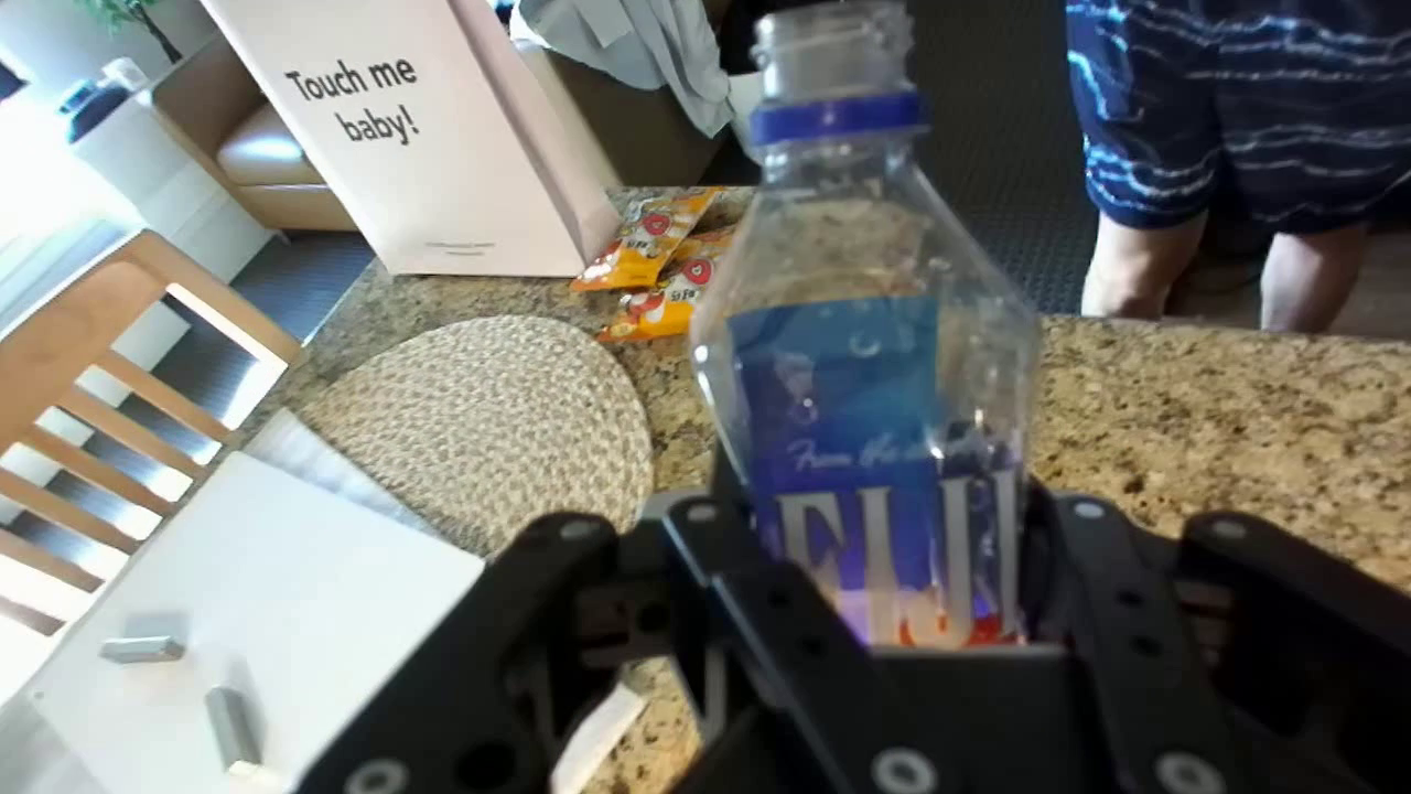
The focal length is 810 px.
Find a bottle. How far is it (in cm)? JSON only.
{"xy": [864, 329], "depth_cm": 12.7}
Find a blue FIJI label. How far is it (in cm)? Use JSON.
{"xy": [879, 486], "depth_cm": 13.0}
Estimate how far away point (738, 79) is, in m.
2.054
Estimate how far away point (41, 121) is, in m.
2.898
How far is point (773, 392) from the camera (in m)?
0.130
